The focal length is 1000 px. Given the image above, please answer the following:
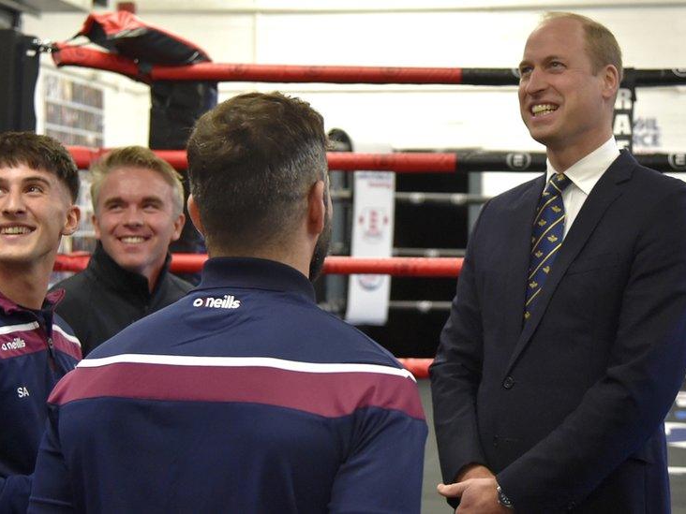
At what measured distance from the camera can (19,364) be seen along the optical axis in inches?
62.6

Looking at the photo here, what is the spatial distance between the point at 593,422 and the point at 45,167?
1.04m

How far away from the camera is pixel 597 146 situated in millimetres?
1843

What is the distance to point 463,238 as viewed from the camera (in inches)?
311

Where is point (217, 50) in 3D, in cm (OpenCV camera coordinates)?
(-109, -181, 868)

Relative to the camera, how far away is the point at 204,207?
3.37 ft

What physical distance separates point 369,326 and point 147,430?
692cm

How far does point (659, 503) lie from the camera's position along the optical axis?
172 centimetres

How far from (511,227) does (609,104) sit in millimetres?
288

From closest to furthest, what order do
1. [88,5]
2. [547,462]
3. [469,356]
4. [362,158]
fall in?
[547,462] < [469,356] < [362,158] < [88,5]

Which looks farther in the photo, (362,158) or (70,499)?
(362,158)

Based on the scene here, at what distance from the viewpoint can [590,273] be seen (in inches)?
67.6

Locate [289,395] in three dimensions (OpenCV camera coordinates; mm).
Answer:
(-51, 130, 936)

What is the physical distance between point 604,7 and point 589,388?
23.5ft

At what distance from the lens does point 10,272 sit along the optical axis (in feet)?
5.52

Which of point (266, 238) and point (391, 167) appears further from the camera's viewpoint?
point (391, 167)

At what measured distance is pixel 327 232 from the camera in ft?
3.59

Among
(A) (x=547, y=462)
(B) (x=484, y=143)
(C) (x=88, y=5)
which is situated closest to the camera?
(A) (x=547, y=462)

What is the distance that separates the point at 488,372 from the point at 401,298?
6117mm

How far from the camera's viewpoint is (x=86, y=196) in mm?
7320

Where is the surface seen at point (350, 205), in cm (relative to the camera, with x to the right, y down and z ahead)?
(5, -34, 656)

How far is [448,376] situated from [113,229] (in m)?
0.83

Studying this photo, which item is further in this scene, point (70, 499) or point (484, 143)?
point (484, 143)
